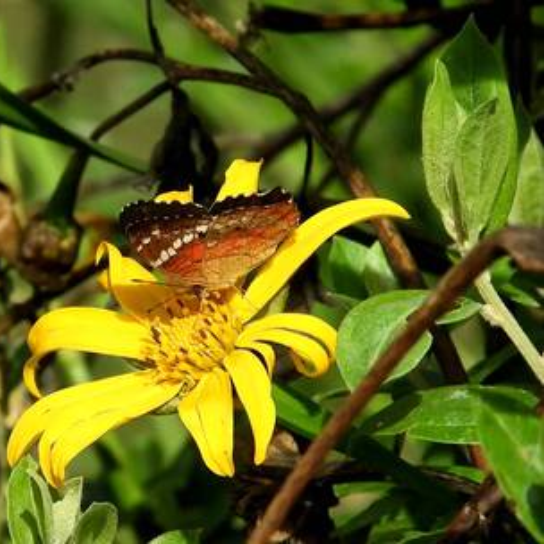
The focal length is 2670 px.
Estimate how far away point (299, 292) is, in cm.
49.0
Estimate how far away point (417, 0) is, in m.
0.547
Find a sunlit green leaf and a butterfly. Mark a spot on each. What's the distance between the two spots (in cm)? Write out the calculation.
Sunlit green leaf: at (441, 145), depth ≈ 43.1 cm
Butterfly: at (210, 237), depth ≈ 43.9 cm
Offset in the image plane ≈ 4.0 cm
Depth offset = 43.9 - 43.1 = 0.8 cm
Distance = √(offset in the image plane² + depth offset²) = √(4.0² + 0.8²) = 4.1 cm
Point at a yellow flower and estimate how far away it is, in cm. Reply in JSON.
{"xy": [183, 348], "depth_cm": 44.0}
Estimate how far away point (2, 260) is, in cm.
57.0
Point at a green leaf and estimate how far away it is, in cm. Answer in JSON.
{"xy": [469, 136], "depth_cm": 42.3}
